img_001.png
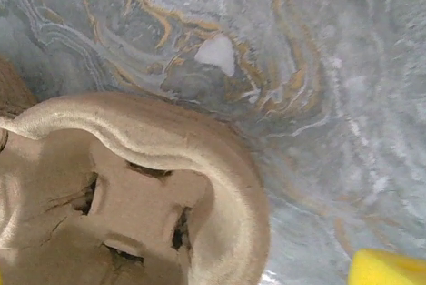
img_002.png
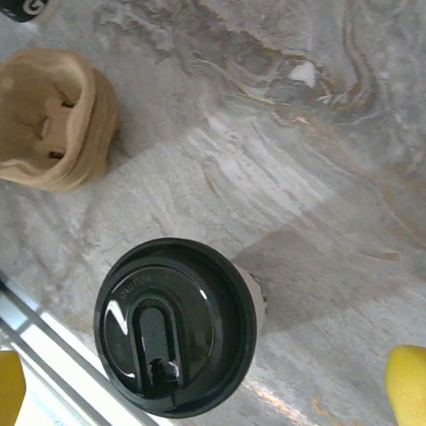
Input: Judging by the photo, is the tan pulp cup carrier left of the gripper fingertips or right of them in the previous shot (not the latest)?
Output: left
